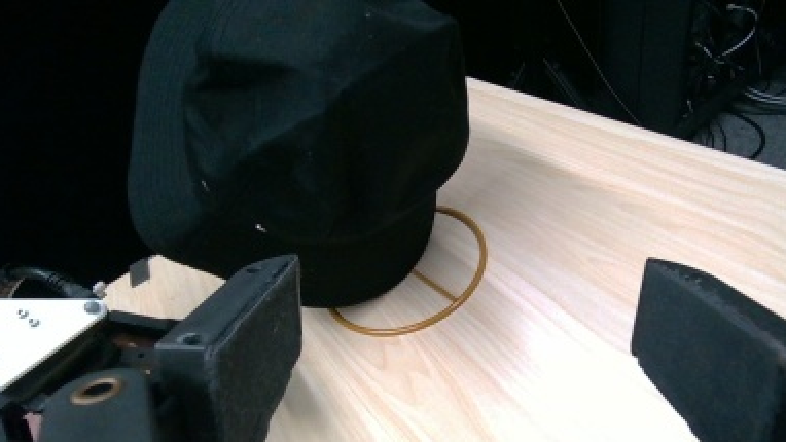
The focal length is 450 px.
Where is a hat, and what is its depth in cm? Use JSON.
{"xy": [301, 130], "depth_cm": 22.7}
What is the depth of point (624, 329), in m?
0.314
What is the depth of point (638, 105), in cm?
134.9
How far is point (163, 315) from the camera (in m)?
0.463
